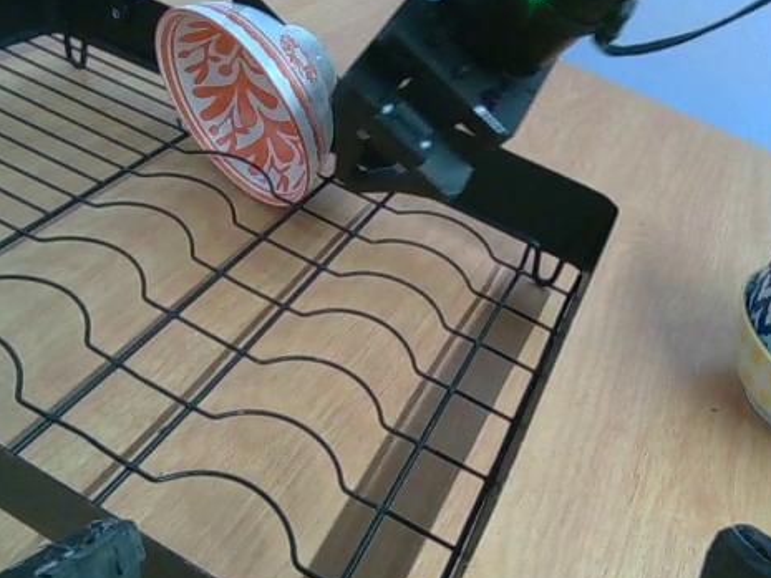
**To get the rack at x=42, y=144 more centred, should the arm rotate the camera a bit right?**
no

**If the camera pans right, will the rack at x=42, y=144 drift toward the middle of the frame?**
no

